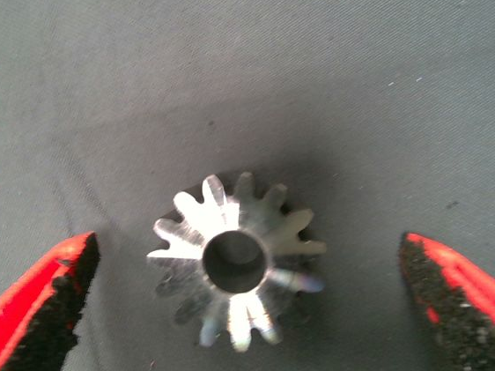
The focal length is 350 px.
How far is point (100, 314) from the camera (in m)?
0.11
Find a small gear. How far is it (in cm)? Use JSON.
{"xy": [233, 243], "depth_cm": 10.6}
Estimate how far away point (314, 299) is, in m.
0.11
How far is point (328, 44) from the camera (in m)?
0.10
